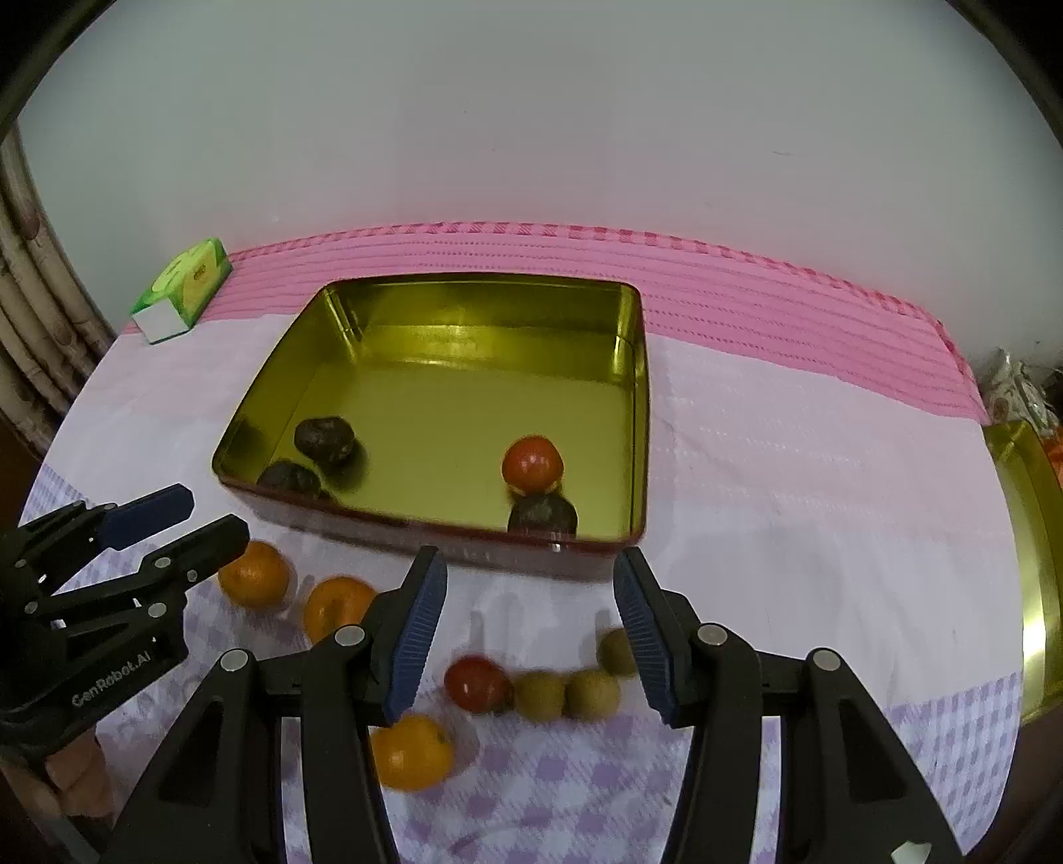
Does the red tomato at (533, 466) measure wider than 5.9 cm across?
no

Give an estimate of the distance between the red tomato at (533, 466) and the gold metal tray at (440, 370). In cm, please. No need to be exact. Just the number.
11

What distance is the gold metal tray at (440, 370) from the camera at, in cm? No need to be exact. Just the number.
27

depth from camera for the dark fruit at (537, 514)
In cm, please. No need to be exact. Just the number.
19

